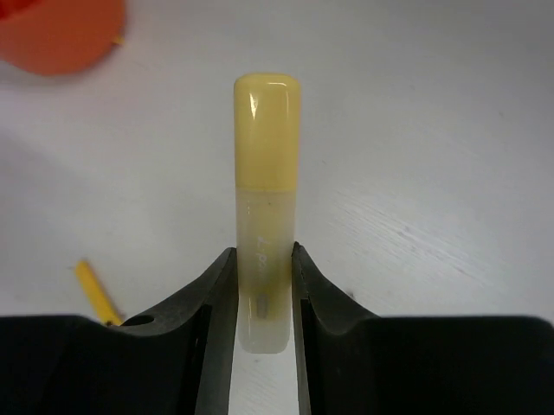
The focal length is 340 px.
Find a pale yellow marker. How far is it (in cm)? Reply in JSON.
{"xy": [266, 97], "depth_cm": 11.6}
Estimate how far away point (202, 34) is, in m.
0.337
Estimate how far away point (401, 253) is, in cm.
30.0
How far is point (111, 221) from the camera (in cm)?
31.6
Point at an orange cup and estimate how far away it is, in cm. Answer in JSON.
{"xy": [48, 36], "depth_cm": 28.3}
